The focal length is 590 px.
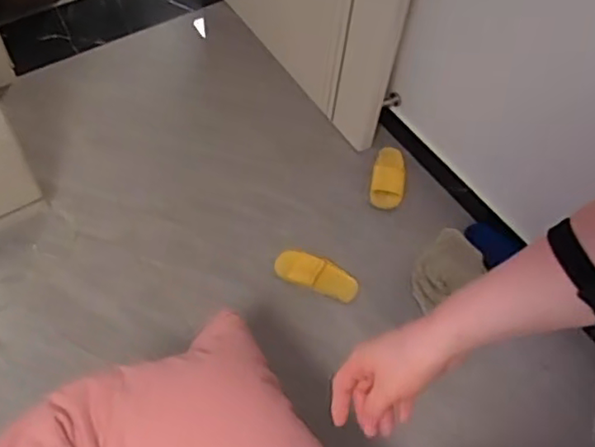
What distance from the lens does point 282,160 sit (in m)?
1.74

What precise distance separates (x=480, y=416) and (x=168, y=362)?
2.464ft

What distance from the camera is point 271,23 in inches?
73.29

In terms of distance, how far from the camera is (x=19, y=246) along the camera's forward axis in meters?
1.53

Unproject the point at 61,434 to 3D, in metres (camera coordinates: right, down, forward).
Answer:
(-0.294, 0.258, 0.751)

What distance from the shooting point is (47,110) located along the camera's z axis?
1.78 meters

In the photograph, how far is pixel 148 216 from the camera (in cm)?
161.9

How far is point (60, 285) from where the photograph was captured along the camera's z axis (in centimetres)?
144.3

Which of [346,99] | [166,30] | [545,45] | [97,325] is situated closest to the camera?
[545,45]

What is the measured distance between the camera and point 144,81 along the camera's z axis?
1915 mm

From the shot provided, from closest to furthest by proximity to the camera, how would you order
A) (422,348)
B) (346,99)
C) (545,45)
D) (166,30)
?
(422,348) < (545,45) < (346,99) < (166,30)

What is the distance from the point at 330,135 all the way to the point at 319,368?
2.359 ft

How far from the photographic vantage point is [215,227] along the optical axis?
1.56m

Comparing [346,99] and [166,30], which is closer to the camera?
[346,99]

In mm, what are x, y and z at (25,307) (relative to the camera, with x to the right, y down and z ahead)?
(-659, 201, 1414)

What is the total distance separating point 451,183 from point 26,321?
1.15 m

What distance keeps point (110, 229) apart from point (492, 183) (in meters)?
0.96

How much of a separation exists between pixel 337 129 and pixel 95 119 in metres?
0.77

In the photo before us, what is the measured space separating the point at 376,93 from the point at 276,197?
16.61 inches

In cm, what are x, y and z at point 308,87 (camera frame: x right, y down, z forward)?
(3.1, -43.1, 184.2)

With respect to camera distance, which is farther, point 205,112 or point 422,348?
point 205,112

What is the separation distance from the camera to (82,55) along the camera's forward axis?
1.91 m

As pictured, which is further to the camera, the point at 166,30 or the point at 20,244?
the point at 166,30
